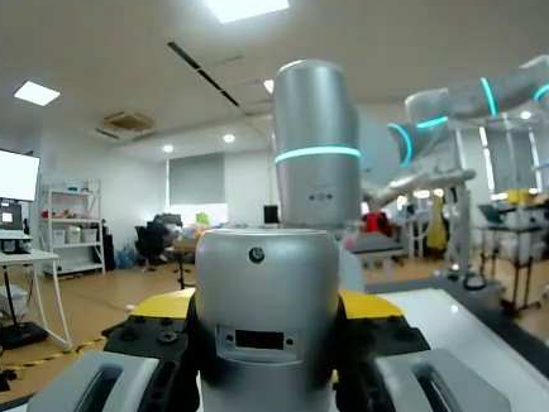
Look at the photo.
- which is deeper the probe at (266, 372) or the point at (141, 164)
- The point at (141, 164) is deeper.
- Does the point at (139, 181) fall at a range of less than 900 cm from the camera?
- Yes.
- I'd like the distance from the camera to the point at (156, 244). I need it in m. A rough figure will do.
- Roughly 5.16 m from the viewpoint.
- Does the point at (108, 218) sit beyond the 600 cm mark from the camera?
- No.
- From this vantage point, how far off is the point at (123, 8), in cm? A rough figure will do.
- The camera is 146 cm from the point at (123, 8).
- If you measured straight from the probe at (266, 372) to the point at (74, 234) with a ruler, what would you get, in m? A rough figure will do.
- That's roughly 4.87 m.
